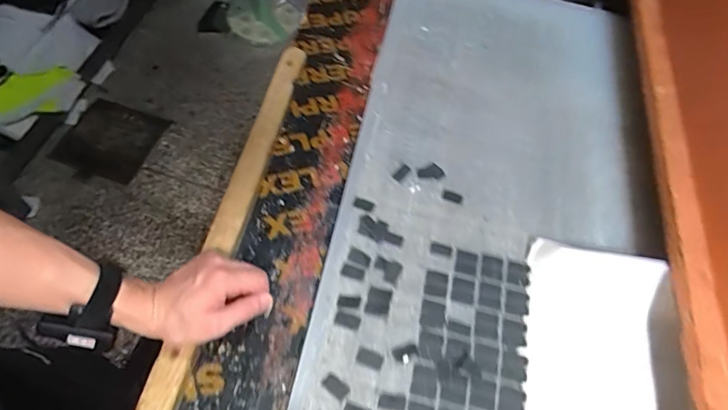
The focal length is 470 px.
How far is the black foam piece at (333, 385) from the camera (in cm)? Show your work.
Edges: (325, 377), (346, 396)
True span ≈ 3.0 cm
Span in the image = √((346 − 325)² + (396 − 377)²) = 28 px
Distance = focal length × true span ÷ span in the image = 470 × 3.0 ÷ 28 = 50.4 cm
